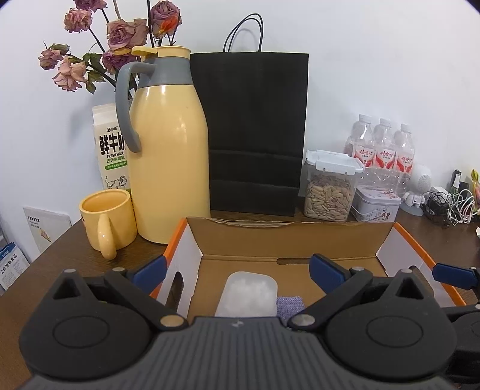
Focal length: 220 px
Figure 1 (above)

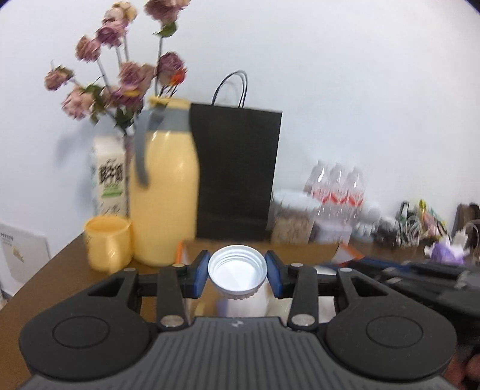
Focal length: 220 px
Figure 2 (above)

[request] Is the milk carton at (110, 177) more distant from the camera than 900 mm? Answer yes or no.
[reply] No.
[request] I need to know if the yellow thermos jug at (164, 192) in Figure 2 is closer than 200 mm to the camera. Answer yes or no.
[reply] No.
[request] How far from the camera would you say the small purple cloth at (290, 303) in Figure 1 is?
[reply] Roughly 244 mm from the viewpoint.
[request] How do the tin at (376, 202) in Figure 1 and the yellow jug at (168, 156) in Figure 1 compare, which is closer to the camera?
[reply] That would be the yellow jug.
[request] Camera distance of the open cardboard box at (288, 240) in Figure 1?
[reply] About 312 mm.
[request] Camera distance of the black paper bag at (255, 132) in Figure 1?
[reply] It's 411 mm away.
